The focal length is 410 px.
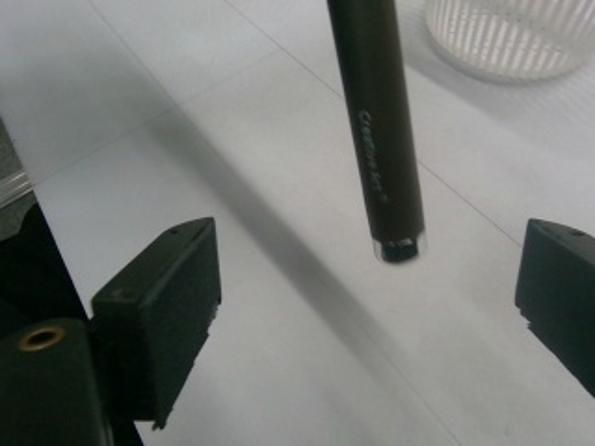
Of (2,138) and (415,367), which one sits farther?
(2,138)

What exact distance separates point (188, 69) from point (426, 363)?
0.27 meters

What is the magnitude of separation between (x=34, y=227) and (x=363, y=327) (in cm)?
30.0

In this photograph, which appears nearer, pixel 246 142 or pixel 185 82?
pixel 246 142

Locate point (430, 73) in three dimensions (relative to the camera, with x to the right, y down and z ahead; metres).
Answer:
(0.094, -0.106, 0.278)

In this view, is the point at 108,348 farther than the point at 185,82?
No

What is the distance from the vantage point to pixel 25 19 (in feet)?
1.26

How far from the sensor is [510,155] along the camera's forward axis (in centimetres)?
23.3

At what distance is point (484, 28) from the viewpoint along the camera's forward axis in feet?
0.79

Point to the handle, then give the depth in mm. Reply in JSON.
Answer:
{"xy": [376, 131], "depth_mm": 116}

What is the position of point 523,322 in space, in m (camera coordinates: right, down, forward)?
(0.108, 0.048, 0.184)

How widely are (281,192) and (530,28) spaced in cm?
17.5

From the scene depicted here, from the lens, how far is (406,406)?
17.6 centimetres

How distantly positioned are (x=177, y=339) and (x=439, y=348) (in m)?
0.14

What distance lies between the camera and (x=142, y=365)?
7.1cm

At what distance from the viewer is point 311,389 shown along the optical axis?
18.6cm

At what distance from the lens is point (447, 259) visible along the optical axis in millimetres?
207

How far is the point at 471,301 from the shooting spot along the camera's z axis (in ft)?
0.64
